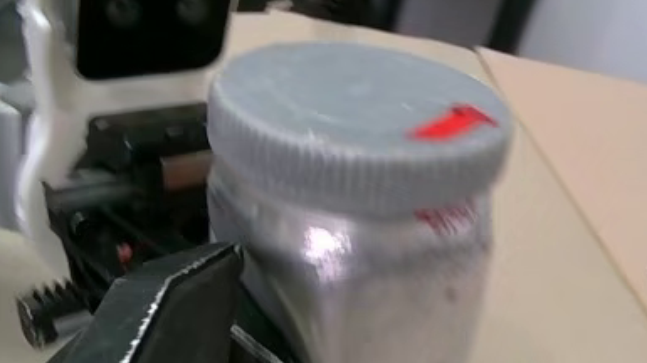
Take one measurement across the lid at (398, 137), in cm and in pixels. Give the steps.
True span ≈ 5.4 cm
Opposite edges: (208, 103), (504, 156)
Apparent span = √((504 - 208)² + (156 - 103)²) = 301 px
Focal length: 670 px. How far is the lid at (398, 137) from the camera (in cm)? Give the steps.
Distance = focal length × true span / apparent span = 670 × 5.4 / 301 = 12.0 cm
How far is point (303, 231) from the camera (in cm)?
10.8
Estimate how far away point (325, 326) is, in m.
0.111
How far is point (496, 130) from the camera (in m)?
0.120
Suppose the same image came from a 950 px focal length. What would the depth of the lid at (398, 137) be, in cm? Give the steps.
Distance = focal length × true span / apparent span = 950 × 5.4 / 301 = 17.0 cm
